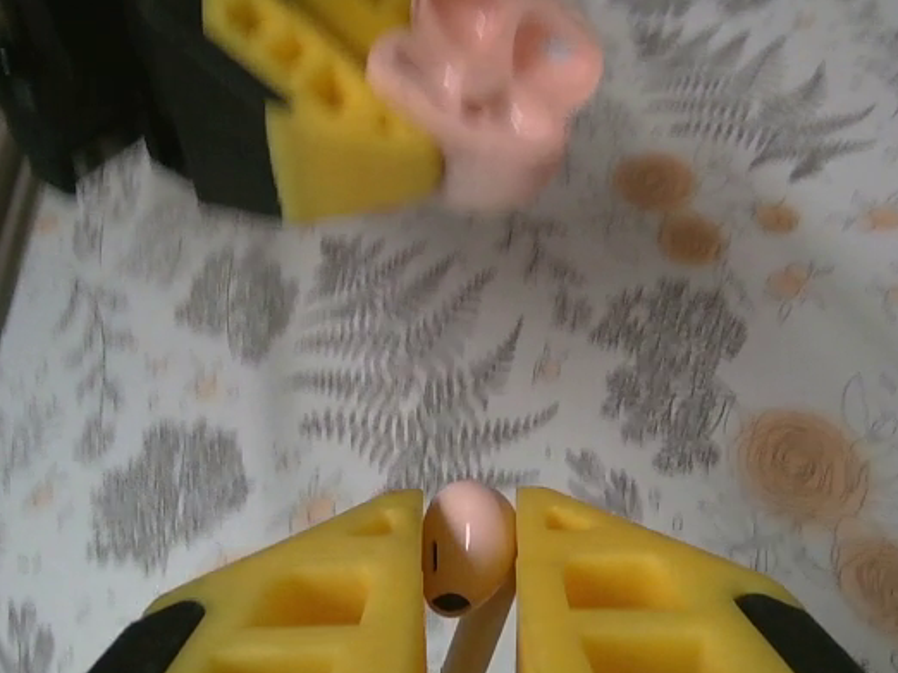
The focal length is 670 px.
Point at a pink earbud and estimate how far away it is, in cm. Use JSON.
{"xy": [470, 543], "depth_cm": 8.1}
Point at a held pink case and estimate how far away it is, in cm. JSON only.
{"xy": [489, 62], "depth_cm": 15.0}
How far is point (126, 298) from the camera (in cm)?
32.2
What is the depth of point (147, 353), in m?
0.298
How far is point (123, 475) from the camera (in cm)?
25.9
